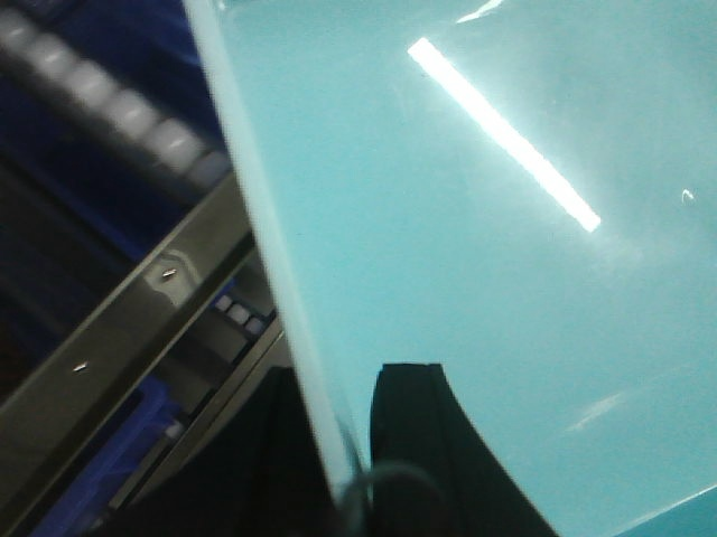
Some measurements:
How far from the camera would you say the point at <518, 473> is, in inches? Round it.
The camera is 7 in from the point at <518, 473>.

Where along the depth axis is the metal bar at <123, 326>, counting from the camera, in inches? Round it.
Close to 13 in.

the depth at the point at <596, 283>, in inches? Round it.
8 in from the camera.

